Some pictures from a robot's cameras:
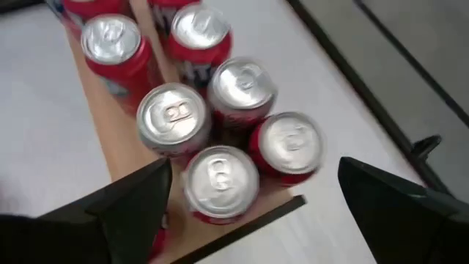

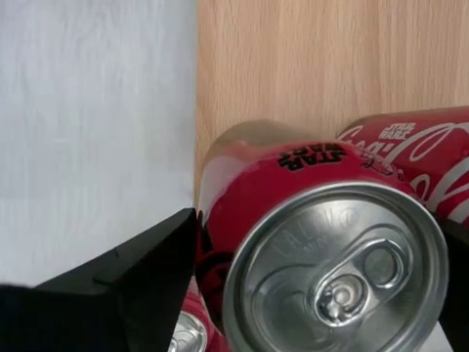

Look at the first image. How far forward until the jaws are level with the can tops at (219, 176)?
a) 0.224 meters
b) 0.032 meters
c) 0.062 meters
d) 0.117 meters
c
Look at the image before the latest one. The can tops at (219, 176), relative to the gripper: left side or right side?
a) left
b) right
a
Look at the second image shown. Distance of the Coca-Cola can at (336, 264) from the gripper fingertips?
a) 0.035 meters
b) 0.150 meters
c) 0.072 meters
a
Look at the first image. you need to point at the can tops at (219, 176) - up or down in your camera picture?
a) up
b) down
b
